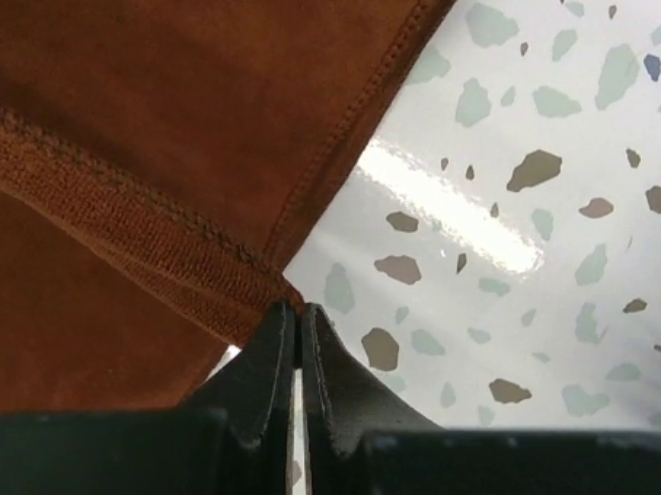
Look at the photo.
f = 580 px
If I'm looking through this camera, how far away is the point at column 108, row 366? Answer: About 24.9cm.
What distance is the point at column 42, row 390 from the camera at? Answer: About 25.0cm.
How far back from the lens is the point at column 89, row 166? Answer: About 14.8cm.
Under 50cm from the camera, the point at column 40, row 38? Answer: Yes.
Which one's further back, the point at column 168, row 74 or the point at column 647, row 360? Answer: The point at column 647, row 360.
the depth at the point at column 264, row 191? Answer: About 23.5cm.
